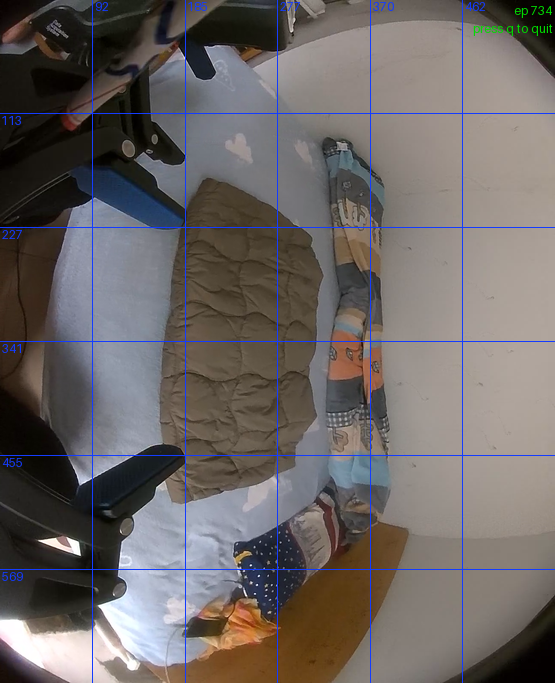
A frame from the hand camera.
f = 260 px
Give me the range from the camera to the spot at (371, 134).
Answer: Approx. 82.4 centimetres.
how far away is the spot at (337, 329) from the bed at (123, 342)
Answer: Approx. 75.4 centimetres.
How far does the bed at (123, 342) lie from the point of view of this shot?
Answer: Approx. 34.9 centimetres.
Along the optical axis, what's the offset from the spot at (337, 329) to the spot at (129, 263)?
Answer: Approx. -57.1 centimetres.
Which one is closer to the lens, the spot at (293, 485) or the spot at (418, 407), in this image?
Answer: The spot at (293, 485).
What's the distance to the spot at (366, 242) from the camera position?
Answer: Approx. 100.3 centimetres.
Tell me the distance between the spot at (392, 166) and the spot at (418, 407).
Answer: Approx. 127.8 centimetres.
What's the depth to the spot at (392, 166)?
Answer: Approx. 101.5 centimetres.
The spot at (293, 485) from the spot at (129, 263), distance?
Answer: Approx. 78.3 centimetres.
